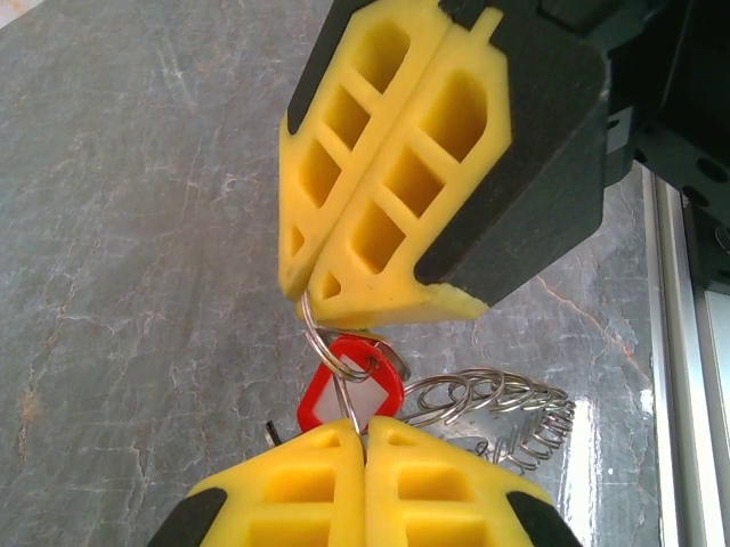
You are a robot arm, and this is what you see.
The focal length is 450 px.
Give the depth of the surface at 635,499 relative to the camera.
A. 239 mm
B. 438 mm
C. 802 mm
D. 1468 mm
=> A
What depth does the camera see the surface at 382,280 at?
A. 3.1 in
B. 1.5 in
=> A
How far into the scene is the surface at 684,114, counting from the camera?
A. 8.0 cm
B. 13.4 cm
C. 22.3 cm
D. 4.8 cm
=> A
